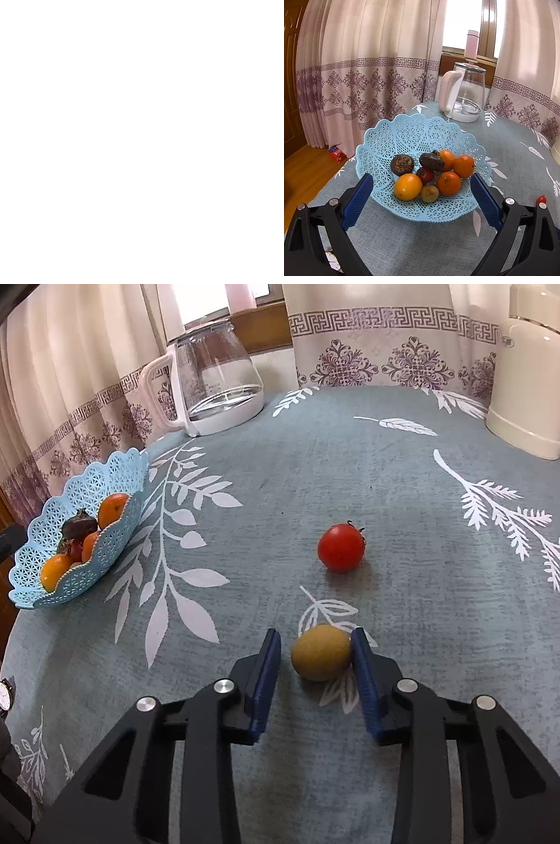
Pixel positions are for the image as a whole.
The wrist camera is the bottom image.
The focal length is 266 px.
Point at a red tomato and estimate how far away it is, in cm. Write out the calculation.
Location: (340, 547)
Edges: (330, 571), (353, 525)
Span in the image = sqrt((353 - 330)^2 + (571 - 525)^2) = 51 px
True span: about 3.0 cm
Distance = focal length * true span / span in the image = 266 * 3.0 / 51 = 15.6 cm
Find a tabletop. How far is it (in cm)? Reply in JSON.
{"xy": [404, 490], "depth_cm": 19.9}
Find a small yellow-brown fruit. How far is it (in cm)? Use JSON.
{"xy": [322, 658], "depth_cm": 10.9}
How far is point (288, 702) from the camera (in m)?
0.115
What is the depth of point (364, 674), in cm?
8.8
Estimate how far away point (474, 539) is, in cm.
15.9
